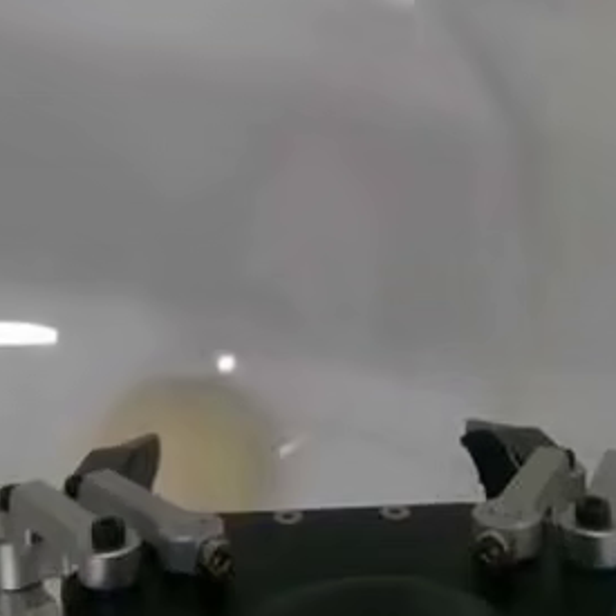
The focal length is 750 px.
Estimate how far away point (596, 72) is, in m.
0.35
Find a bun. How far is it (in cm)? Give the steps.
Position in the image: (193, 435)
Edges: (131, 390), (267, 492)
Apparent size = sqrt((267 - 131)**2 + (492 - 390)**2) = 170 px
True size ~ 7.5 cm
Distance = focal length * true size / apparent size = 750 * 7.5 / 170 = 33.1 cm
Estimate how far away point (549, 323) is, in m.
0.36
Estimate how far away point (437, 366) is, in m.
0.34
